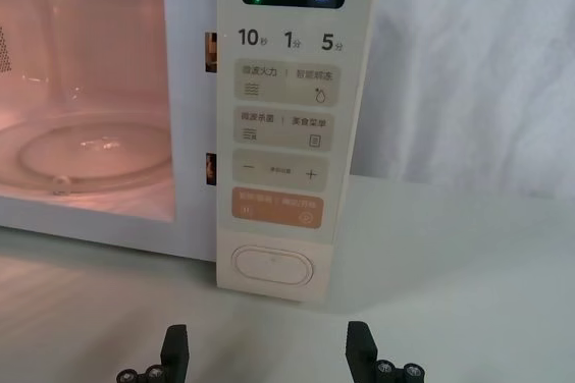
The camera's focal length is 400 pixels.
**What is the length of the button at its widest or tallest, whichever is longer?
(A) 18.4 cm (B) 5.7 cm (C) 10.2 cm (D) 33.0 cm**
(B) 5.7 cm

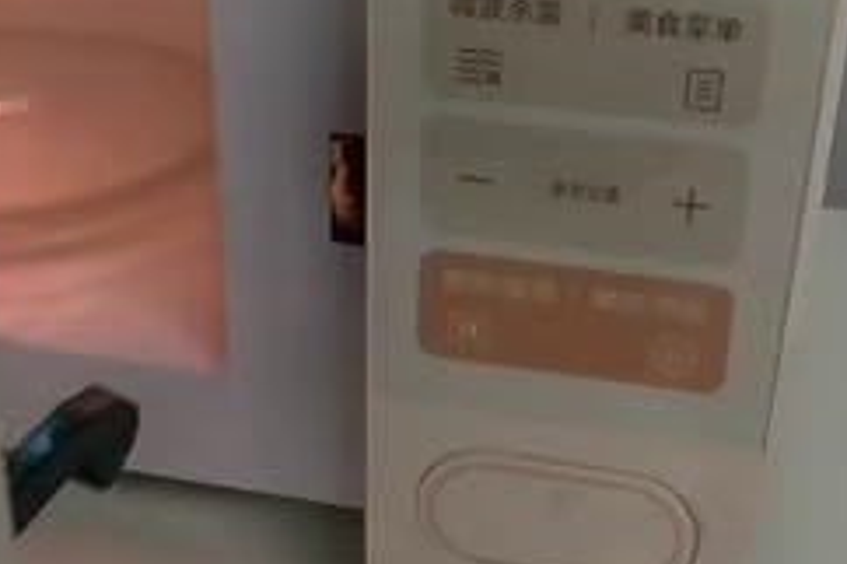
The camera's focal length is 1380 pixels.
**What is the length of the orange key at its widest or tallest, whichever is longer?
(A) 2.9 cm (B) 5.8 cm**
(B) 5.8 cm

